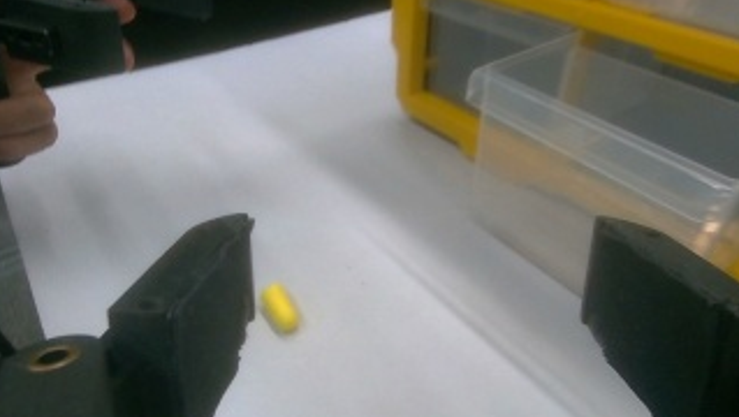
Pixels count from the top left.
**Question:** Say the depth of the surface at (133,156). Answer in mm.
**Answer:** The surface at (133,156) is at a depth of 366 millimeters.

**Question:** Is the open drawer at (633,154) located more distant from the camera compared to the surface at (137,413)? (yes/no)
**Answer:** yes

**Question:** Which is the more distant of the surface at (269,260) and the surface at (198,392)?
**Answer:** Measured from the camera, the farther of the surface at (269,260) and the surface at (198,392) is the surface at (269,260).

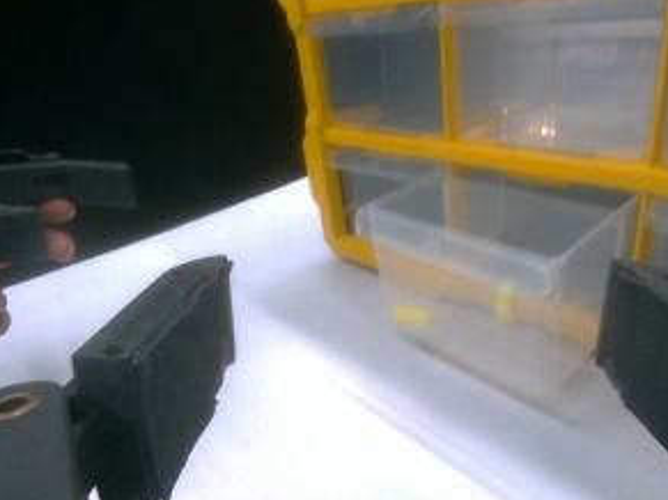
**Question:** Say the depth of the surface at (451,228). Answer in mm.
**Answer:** The surface at (451,228) is at a depth of 320 millimeters.

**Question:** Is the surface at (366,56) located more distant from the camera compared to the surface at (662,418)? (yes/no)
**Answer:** yes

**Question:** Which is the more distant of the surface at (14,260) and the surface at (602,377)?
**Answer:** Measured from the camera, the farther of the surface at (14,260) and the surface at (602,377) is the surface at (602,377).

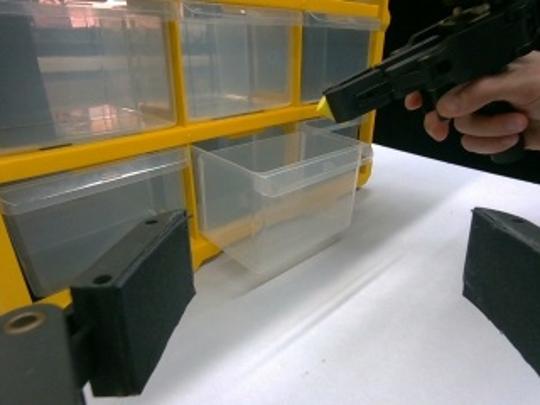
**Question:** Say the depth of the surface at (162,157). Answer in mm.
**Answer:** The surface at (162,157) is at a depth of 262 millimeters.

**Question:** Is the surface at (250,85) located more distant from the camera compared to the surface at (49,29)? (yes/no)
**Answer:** yes

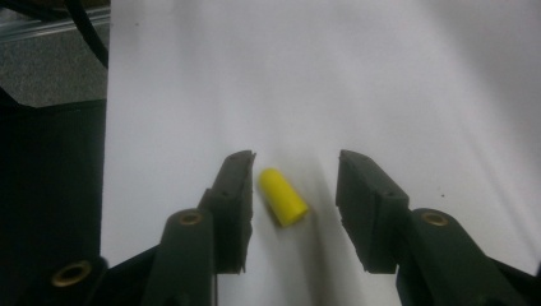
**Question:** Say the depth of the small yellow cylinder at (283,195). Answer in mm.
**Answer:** The small yellow cylinder at (283,195) is at a depth of 114 millimeters.

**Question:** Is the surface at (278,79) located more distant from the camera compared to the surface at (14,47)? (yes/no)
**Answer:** no

